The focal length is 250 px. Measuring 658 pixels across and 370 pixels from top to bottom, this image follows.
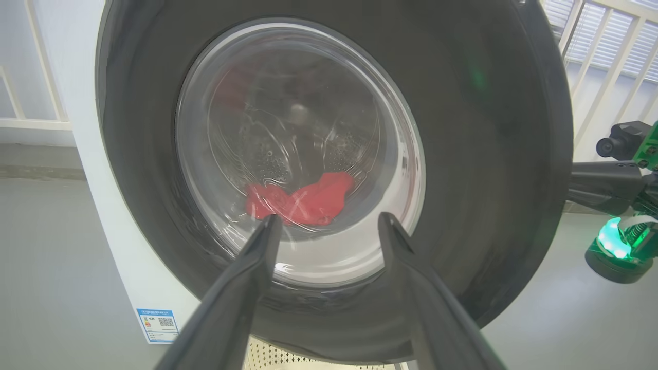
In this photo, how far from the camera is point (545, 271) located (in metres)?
0.935

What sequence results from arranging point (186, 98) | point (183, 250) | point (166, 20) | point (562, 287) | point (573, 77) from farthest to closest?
1. point (573, 77)
2. point (562, 287)
3. point (183, 250)
4. point (186, 98)
5. point (166, 20)

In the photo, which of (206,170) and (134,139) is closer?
(134,139)

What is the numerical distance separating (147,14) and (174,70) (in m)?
0.060

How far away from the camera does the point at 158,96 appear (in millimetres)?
301

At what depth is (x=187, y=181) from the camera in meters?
0.373

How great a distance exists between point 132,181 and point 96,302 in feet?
1.798

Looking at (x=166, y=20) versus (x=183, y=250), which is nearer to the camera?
(x=166, y=20)

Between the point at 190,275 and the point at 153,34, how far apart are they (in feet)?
1.096

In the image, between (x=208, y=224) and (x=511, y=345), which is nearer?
(x=208, y=224)

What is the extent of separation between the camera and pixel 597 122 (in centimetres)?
134.6

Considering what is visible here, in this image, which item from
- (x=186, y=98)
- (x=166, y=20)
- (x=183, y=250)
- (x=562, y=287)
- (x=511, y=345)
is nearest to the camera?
(x=166, y=20)

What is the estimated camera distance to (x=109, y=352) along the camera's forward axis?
1.680 ft

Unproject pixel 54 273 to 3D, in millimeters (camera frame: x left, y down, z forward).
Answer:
(809, 222, 683)

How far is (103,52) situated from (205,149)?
0.523 feet

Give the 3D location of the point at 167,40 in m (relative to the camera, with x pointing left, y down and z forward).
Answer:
(0.184, -0.177, 0.271)

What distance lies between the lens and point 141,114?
298mm

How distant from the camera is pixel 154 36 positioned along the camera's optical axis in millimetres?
263

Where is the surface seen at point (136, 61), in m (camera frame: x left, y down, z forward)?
(0.217, -0.153, 0.268)

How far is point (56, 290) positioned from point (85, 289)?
7.7 cm

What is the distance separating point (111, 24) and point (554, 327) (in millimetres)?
1155

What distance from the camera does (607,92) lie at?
126.5 cm

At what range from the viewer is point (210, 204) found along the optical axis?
398mm
